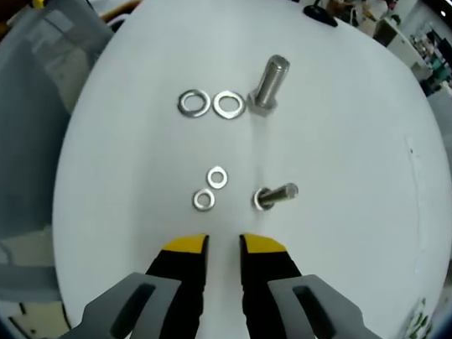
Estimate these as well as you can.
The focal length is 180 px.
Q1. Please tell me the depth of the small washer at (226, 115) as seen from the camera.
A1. Maybe 17.7 centimeters.

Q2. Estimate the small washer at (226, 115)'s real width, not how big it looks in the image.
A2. Around 3.4 centimeters, I'd say.

